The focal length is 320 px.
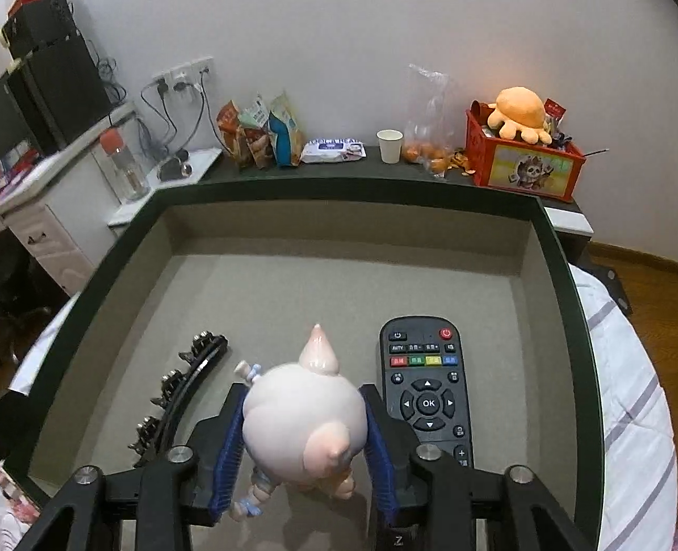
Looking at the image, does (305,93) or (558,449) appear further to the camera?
(305,93)

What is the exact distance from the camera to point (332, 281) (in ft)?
0.710

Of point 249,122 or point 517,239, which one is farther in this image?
point 249,122

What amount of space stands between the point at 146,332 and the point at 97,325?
0.126 ft

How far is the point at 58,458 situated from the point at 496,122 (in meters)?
1.022

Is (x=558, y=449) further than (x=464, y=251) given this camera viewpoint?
No

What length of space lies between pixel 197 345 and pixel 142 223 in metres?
0.113

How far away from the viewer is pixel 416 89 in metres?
0.800

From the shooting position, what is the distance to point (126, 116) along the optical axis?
0.894 metres

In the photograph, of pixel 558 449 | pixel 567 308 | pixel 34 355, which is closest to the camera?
pixel 558 449

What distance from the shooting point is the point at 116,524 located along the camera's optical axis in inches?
1.90

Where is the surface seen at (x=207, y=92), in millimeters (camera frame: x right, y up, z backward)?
(-415, 634, -901)

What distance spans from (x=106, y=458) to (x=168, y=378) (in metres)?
0.074

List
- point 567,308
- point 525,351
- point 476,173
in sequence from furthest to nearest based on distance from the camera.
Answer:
point 476,173
point 525,351
point 567,308

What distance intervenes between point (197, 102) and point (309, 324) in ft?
3.484

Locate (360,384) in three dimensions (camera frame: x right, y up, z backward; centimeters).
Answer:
(1.2, -5.7, -16.6)

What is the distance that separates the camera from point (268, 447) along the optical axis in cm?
7.6

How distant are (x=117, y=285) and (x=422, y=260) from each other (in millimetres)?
215

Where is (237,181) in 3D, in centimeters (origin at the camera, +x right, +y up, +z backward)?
(-7.0, 6.8, -21.5)

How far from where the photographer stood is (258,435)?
7.8 cm

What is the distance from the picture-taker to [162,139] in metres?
1.026

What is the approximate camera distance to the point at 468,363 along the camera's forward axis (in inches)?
6.64

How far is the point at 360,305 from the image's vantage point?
0.201m
